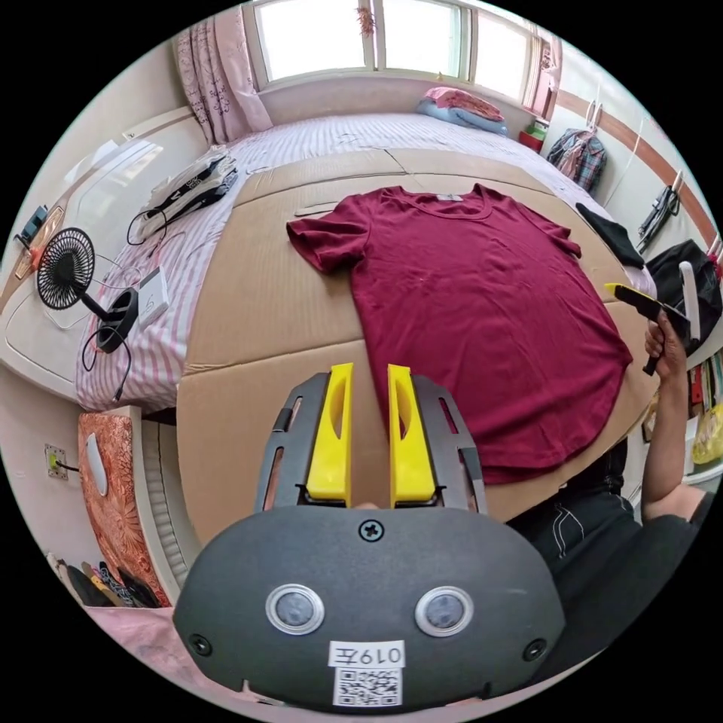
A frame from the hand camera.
Which of the point at x=263, y=343 and the point at x=377, y=503 is the camera farther from?
Answer: the point at x=263, y=343
Find the distance between the point at x=462, y=371 and the camera.
Answer: 232 mm
As seen in the photo, which lies farther from the camera: the point at x=459, y=272 or the point at x=384, y=351?
Answer: the point at x=459, y=272
How far off is the point at x=263, y=343 from the point at x=377, y=503?
Answer: 236 mm
How far from the camera would you say the point at x=509, y=370 is?
Answer: 230 mm
Let me check the distance from the point at x=523, y=392 to the point at x=509, y=370.
Answer: 33 mm
More than 90 mm between the camera and the point at x=523, y=392?
Answer: yep
